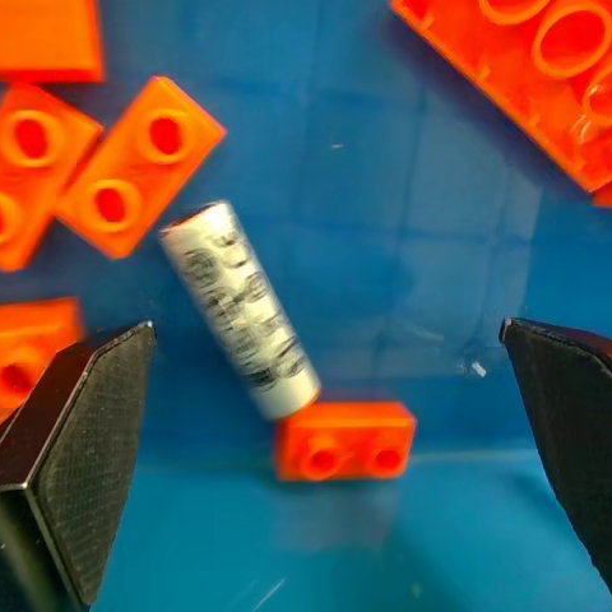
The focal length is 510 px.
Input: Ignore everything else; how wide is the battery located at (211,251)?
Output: about 0.6 in
